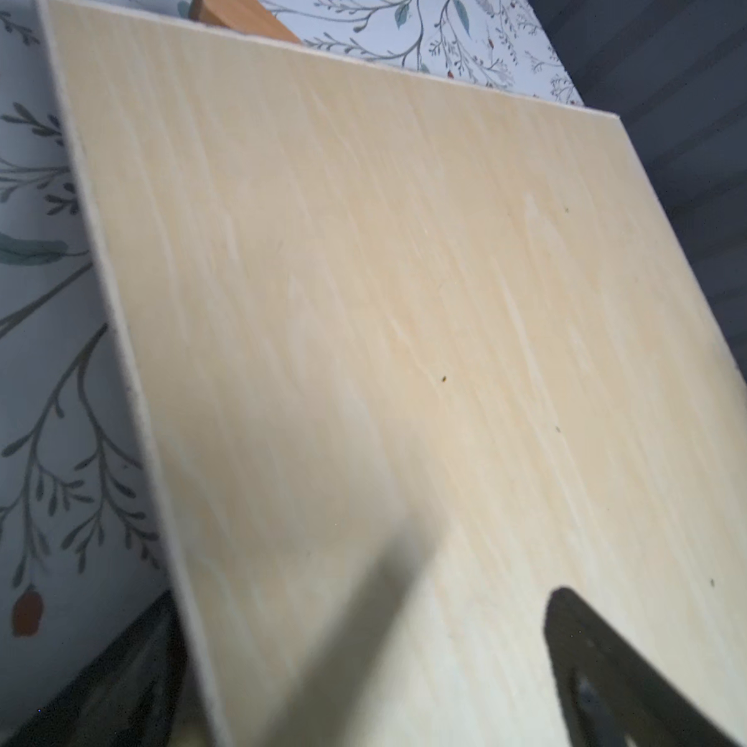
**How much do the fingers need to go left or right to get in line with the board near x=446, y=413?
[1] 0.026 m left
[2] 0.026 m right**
[2]

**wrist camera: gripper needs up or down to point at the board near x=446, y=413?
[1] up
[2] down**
[1]

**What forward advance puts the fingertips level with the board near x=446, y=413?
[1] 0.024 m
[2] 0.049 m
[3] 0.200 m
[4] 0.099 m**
[2]

